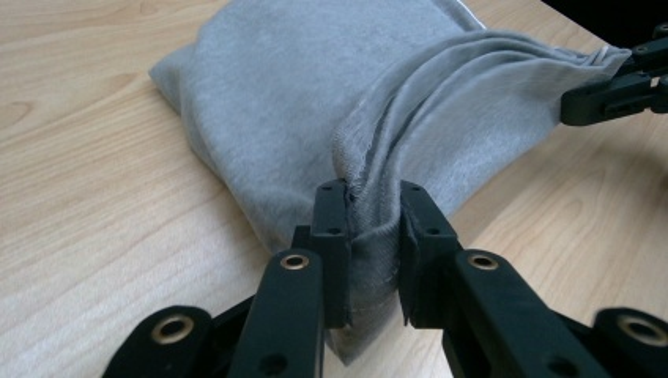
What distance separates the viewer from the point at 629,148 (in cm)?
27.8

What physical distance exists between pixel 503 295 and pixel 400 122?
0.090 metres

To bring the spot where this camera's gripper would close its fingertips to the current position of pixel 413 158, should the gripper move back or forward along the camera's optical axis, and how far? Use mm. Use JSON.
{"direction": "forward", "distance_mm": 21}

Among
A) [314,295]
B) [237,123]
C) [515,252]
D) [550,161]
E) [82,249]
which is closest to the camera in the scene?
[314,295]

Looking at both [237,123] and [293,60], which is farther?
[293,60]

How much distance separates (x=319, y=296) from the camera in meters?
0.061

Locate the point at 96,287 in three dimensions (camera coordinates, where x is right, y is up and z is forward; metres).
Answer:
(-0.092, -0.038, 0.132)

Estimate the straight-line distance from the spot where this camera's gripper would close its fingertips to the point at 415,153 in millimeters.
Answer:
38

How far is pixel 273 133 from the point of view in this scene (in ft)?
0.552

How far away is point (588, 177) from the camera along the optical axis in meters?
0.243

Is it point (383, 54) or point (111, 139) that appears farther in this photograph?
point (383, 54)

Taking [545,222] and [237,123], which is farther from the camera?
[545,222]

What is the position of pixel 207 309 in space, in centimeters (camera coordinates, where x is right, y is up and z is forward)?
(-5.1, -4.8, 13.7)

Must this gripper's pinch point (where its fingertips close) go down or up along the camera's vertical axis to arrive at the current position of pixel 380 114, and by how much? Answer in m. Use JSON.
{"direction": "up", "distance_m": 0.038}

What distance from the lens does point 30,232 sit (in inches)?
5.39

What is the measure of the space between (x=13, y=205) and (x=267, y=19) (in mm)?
161

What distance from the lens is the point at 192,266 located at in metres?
0.145

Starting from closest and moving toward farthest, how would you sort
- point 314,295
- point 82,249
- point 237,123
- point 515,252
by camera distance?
1. point 314,295
2. point 82,249
3. point 237,123
4. point 515,252

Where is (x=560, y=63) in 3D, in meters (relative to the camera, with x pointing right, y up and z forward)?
(0.121, 0.067, 0.181)

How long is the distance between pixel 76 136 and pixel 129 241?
0.215 ft

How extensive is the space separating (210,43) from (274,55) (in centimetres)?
3.7

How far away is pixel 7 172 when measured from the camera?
148 millimetres

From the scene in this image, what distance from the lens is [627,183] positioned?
251 mm

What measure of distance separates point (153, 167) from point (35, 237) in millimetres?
53

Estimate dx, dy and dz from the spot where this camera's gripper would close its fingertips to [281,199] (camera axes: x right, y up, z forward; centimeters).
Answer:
(-3.0, 0.4, 1.7)

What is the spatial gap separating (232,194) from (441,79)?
0.115 metres

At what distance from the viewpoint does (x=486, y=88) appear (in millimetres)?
165
